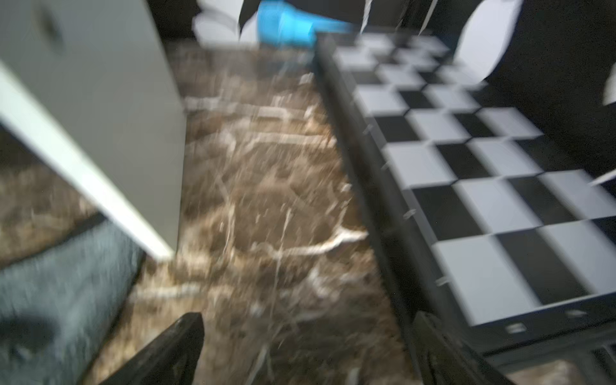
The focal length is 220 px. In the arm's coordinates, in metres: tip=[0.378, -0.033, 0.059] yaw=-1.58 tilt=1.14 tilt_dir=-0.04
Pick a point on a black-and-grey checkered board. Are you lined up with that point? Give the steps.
Black-and-grey checkered board: pixel (516, 218)
Going straight down, the gripper lands at: (308, 339)
Gap right in the image ≈ 0.137 m
Gap up in the image ≈ 0.061 m
Image right, in the arm's axes = (cos(yaw), sin(yaw)) = (cos(-1.58), sin(-1.58)) = (-0.009, -1.000)
Image up, in the arm's axes = (-sin(yaw), cos(yaw)) = (1.000, -0.009)
Move = gap right × image right + gap up × image up = 0.137 × (-0.009, -1.000) + 0.061 × (1.000, -0.009) = (0.060, -0.138) m
Target = tip + move = (0.378, -0.033) + (0.060, -0.138) = (0.438, -0.171) m
Length of the move = √(0.060² + (-0.138)²) = 0.150 m
Lined up (within 0.02 m)? 0.150 ≥ 0.02, so no
